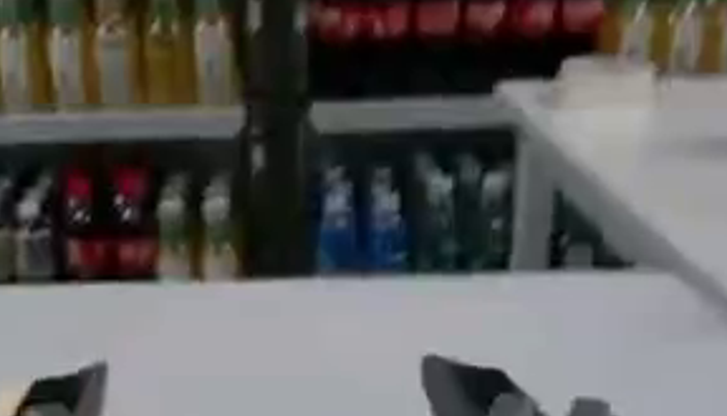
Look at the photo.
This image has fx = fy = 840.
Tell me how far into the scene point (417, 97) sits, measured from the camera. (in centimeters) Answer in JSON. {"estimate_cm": 123.3}
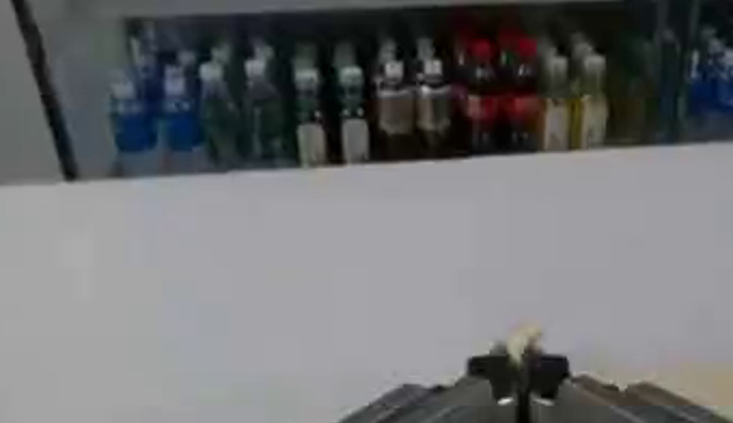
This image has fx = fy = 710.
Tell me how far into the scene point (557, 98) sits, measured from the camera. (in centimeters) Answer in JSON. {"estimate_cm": 123.2}
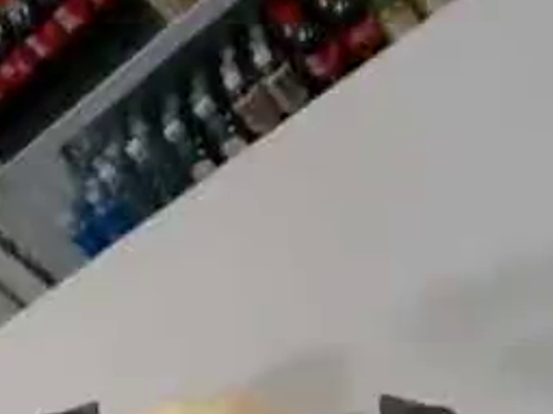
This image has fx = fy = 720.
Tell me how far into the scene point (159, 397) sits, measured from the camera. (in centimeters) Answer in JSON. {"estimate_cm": 38.8}
